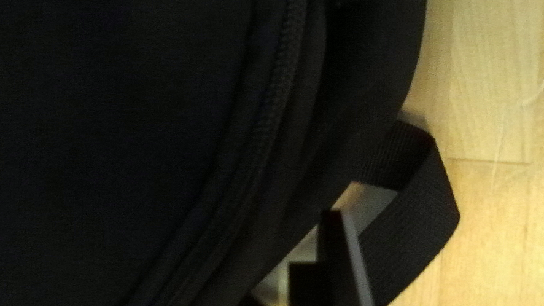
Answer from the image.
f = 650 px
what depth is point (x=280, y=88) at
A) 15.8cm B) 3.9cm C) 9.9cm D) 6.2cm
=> A)
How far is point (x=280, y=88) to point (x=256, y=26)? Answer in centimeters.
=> 1.6cm
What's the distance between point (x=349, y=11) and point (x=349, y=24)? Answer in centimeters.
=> 0.3cm
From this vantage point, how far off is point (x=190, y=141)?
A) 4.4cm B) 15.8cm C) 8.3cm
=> B)
